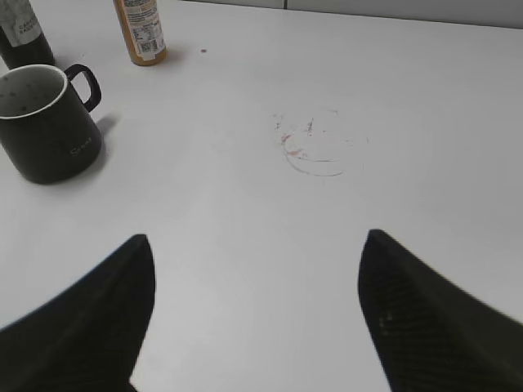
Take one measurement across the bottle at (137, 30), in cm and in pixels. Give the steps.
Physical size ≈ 4.7 cm
Opposite edges: (123, 34), (160, 26)
Size in the image = √((160 − 123)² + (34 − 26)²) = 38 px
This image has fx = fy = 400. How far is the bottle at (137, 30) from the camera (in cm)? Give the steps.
Distance from the camera = focal length × physical size ÷ size in the image = 400 × 4.7 ÷ 38 = 49.5 cm
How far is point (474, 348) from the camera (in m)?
0.066
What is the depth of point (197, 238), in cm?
37.0
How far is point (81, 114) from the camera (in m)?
0.402
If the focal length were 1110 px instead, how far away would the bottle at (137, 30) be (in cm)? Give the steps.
Distance from the camera = focal length × physical size ÷ size in the image = 1110 × 4.7 ÷ 38 = 137.3 cm
